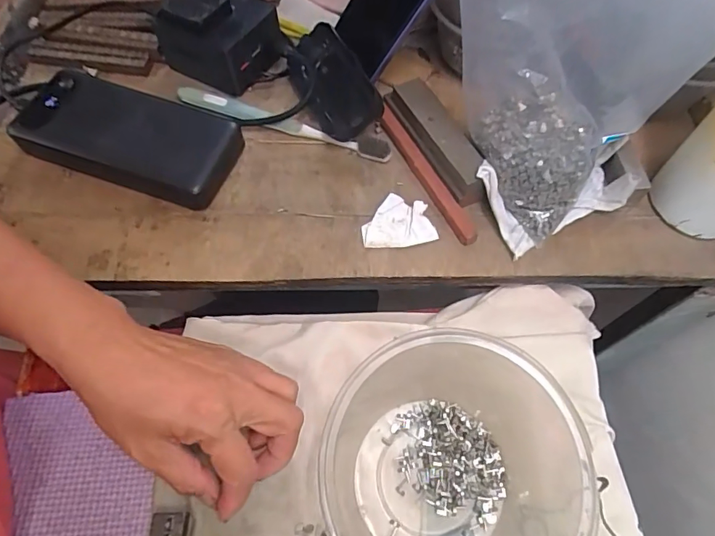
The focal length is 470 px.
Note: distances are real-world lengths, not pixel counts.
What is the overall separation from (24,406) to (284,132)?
0.264m

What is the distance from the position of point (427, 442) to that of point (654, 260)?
0.216 metres

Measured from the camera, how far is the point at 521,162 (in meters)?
0.322

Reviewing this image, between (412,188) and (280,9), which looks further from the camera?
(280,9)

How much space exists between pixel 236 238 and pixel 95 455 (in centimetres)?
16.3

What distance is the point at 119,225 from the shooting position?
355 mm

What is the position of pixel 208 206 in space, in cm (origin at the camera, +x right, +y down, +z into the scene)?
(-11.0, -4.6, 36.2)

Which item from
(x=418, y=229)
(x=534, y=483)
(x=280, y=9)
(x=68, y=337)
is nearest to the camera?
(x=68, y=337)

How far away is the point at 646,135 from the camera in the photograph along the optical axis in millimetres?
391

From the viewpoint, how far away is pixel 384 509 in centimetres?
29.7

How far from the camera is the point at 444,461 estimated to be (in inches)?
12.19

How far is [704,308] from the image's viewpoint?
15.05 inches

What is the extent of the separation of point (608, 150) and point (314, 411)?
0.985ft

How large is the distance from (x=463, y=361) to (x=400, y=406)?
54 millimetres

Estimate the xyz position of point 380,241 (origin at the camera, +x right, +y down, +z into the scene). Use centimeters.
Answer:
(1.8, -2.0, 34.5)

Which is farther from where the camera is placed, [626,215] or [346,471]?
[626,215]

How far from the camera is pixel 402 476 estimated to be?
306mm

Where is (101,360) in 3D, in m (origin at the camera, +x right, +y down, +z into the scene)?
(-0.132, 0.048, 0.256)

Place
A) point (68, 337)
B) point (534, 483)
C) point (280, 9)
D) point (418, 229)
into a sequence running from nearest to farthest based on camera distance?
1. point (68, 337)
2. point (534, 483)
3. point (418, 229)
4. point (280, 9)

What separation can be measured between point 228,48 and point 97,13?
154 millimetres

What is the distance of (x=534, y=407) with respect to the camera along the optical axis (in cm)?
31.4

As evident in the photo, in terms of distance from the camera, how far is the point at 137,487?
0.300 meters

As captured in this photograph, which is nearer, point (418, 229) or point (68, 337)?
point (68, 337)
